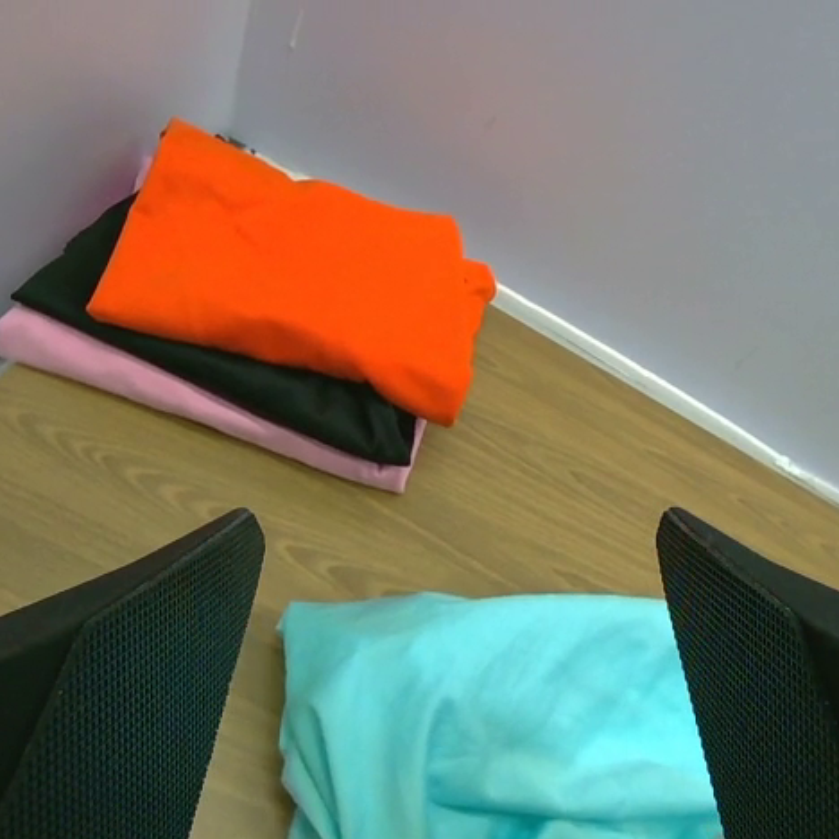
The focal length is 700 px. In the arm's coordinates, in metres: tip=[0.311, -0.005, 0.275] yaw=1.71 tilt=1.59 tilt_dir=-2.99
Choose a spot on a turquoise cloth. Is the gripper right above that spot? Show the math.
Turquoise cloth: at (499, 726)
Spot straight below the gripper: (237, 807)
Error right in the image ≈ 0.116 m
Error up in the image ≈ 0.040 m
Image right, in the arm's axes = (cos(yaw), sin(yaw)) = (cos(1.71), sin(1.71)) = (-0.139, 0.990)
Image up, in the arm's axes = (-sin(yaw), cos(yaw)) = (-0.990, -0.139)
Move = error right · image right + error up · image up = 0.116 · (-0.139, 0.990) + 0.040 · (-0.990, -0.139) = (-0.056, 0.109) m
Target = tip + move = (0.311, -0.005) + (-0.056, 0.109) = (0.255, 0.104) m
Distance to move = √((-0.056)² + 0.109²) = 0.123 m
Lined up (within 0.02 m)? 0.123 ≥ 0.02, so no
